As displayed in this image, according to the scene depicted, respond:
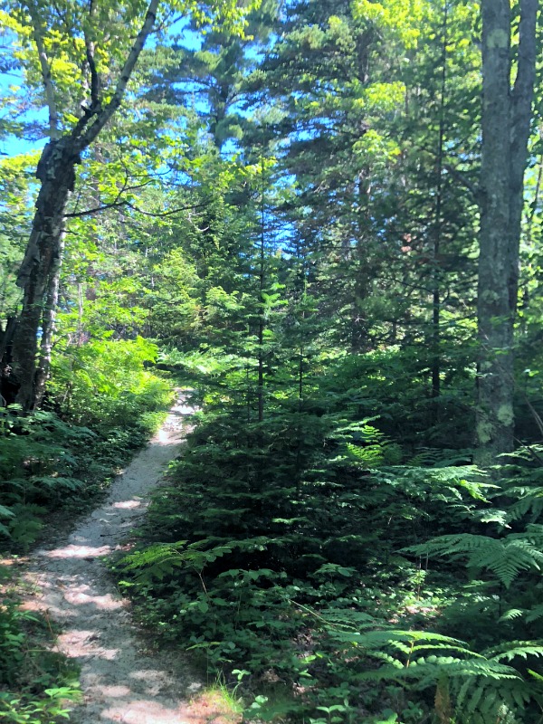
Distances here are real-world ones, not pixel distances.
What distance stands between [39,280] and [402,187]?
6.44 metres

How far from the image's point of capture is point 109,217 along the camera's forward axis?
15.1 metres

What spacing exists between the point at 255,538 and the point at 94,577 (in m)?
1.87

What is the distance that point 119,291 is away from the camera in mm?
14852

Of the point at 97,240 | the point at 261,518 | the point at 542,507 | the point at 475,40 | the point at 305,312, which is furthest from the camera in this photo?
the point at 97,240

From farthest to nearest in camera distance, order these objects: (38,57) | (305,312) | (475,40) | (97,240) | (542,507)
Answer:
(97,240)
(38,57)
(475,40)
(305,312)
(542,507)

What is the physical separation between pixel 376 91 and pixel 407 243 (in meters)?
4.75

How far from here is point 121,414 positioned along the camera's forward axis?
1068 centimetres

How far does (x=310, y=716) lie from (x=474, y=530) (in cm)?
359

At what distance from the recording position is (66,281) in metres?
11.0

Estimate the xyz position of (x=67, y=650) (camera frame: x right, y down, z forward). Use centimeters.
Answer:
(-159, 225, 355)

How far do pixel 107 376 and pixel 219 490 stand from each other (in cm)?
755

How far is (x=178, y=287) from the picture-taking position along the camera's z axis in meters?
17.4

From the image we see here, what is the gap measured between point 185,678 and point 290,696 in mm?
806

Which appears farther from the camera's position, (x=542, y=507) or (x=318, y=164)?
(x=318, y=164)

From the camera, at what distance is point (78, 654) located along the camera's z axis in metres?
3.51

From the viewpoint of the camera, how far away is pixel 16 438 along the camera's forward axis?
598 centimetres

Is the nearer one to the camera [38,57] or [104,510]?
[104,510]

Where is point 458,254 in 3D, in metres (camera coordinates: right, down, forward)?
(3.13, -1.79, 7.60)

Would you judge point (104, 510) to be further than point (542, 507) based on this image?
Yes

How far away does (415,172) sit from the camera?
24.5 feet

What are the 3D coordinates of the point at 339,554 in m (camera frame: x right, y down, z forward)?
(0.74, 2.08, 4.90)

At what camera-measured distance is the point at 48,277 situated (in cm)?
771
